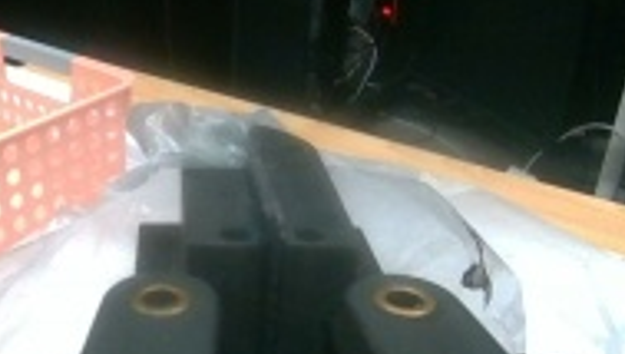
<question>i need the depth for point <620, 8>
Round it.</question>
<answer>168 centimeters</answer>
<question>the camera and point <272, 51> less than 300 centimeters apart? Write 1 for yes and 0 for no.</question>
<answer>1</answer>
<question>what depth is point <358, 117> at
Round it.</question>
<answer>211 centimeters</answer>
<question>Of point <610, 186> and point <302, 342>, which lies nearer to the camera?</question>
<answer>point <302, 342></answer>
